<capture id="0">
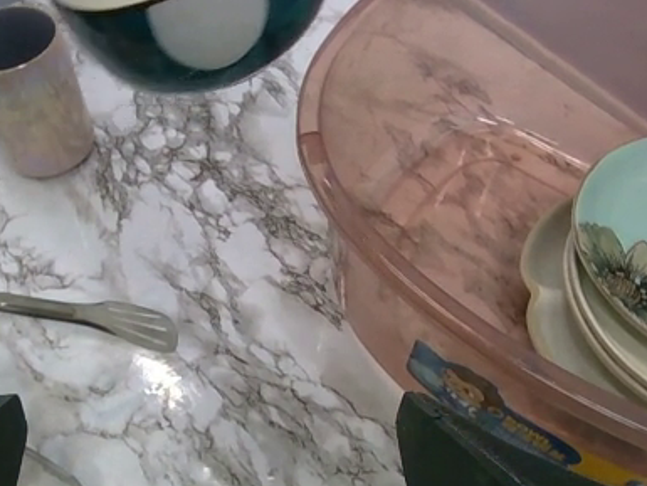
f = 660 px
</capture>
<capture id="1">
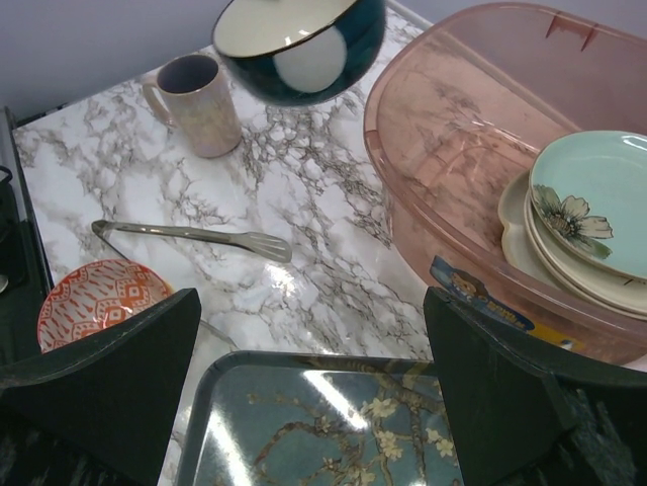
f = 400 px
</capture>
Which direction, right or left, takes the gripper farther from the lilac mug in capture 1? Right
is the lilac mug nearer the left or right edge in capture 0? Left
